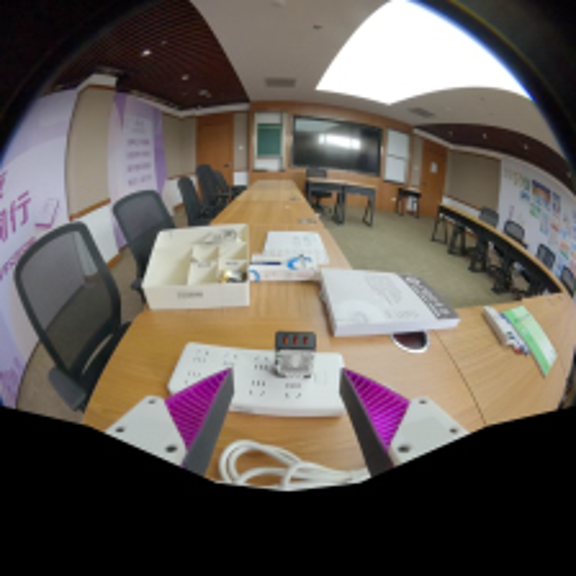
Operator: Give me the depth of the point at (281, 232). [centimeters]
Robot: About 78.8 cm
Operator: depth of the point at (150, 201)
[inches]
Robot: About 43.3 in
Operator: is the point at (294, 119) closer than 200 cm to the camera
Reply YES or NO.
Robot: NO
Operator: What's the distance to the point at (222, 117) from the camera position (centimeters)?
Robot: About 394.8 cm
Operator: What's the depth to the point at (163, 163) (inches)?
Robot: About 132.1 in
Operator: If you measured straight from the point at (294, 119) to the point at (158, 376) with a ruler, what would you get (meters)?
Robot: About 5.511 m
